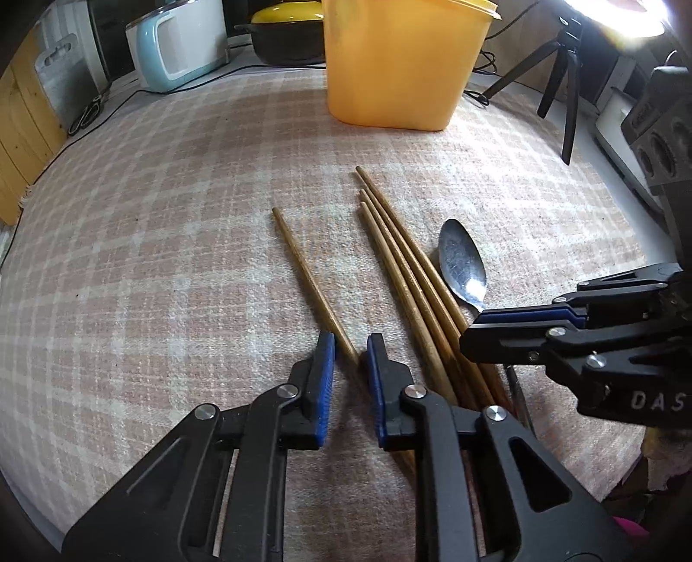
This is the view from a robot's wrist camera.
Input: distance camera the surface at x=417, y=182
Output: 0.180 m
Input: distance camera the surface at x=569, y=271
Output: 0.156 m
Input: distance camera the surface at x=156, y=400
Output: 0.102 m
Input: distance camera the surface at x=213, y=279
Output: 0.137 m
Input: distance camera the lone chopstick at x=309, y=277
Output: 0.139 m
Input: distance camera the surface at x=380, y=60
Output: 0.149 m
